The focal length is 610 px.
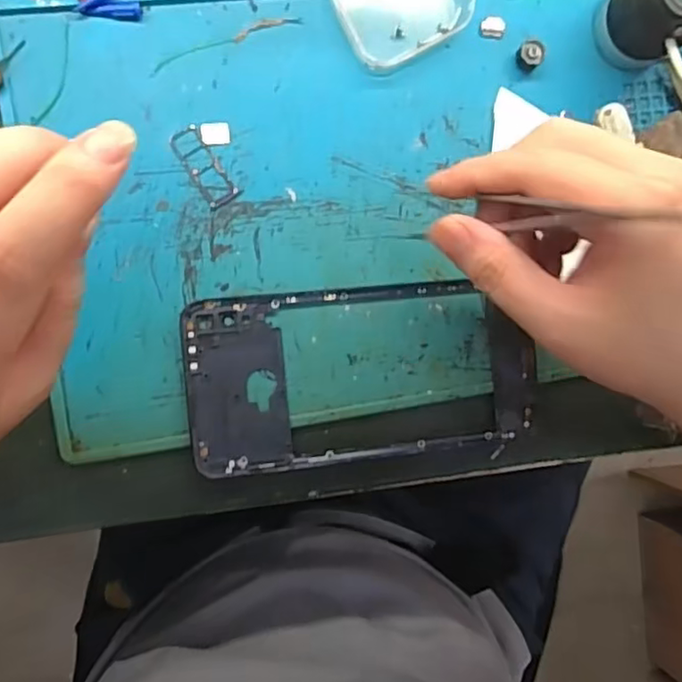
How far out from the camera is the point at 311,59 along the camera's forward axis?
30.1 centimetres

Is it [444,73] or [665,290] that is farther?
[444,73]

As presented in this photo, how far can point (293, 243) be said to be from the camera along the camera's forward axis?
30.3 centimetres

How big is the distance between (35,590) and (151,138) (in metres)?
1.414

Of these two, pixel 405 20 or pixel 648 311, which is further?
pixel 405 20

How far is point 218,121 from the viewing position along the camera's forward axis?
0.967ft

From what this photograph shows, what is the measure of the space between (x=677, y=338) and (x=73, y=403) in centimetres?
25.5

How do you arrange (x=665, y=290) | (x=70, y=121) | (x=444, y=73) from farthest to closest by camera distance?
(x=444, y=73), (x=70, y=121), (x=665, y=290)

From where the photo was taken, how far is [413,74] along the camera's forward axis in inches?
12.15

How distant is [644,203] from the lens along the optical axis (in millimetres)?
202

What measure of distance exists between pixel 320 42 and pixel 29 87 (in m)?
0.137

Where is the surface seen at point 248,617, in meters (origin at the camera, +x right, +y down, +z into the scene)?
(-0.061, 0.181, 0.404)

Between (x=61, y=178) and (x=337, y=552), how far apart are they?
0.350 metres

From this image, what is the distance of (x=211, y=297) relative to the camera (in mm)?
297

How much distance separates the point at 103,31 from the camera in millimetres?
283

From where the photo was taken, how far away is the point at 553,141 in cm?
23.0

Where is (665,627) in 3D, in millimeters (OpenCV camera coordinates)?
(606, 535, 1149)

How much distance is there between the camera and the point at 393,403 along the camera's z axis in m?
0.314

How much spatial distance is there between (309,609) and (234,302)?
8.97 inches

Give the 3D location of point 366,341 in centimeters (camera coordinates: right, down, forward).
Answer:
(1.3, 0.0, 31.2)

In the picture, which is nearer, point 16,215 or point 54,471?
point 16,215

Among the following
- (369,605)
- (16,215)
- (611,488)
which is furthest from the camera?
(611,488)

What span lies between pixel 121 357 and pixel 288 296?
84 millimetres
